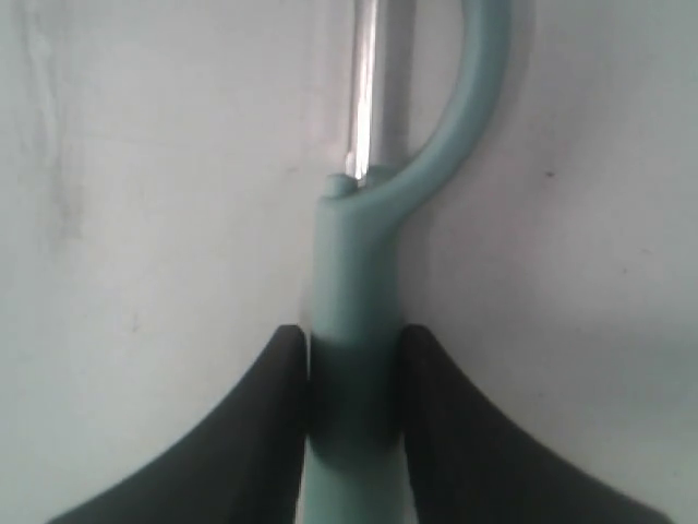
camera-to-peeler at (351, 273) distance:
0.108 meters
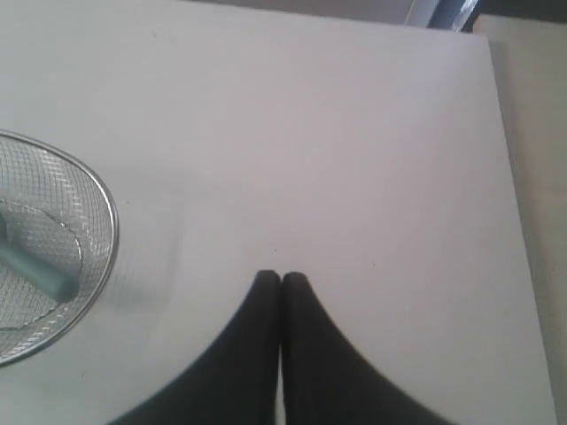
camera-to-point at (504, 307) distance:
0.443 meters
